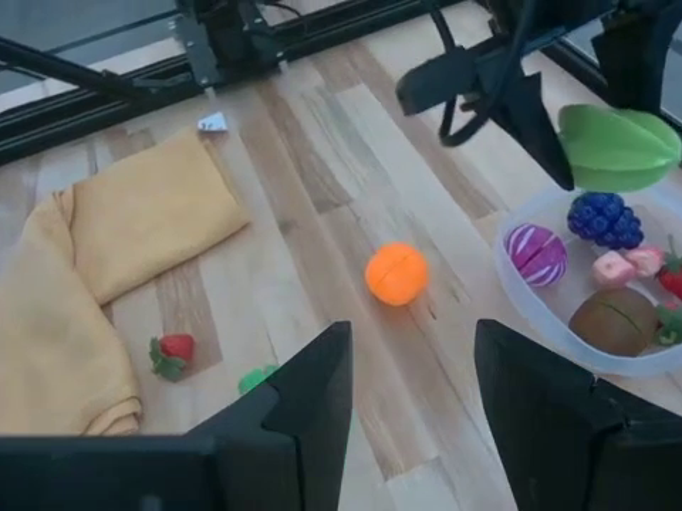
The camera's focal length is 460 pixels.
From the lens, the point at x=266, y=226 is about 19.3 in away.
The z-distance from the camera to the point at x=46, y=344 is 16.8 in.
The depth of the point at x=527, y=94 is 9.0 in.
The actual distance between the point at x=266, y=226 and the point at x=527, y=94 is close to 12.5 in.
In the real scene, the point at x=245, y=250 and the point at x=53, y=60 are separated by 13.8 in, point to point.
The point at x=46, y=344 lies at a distance from the point at x=297, y=26 of about 20.7 in.
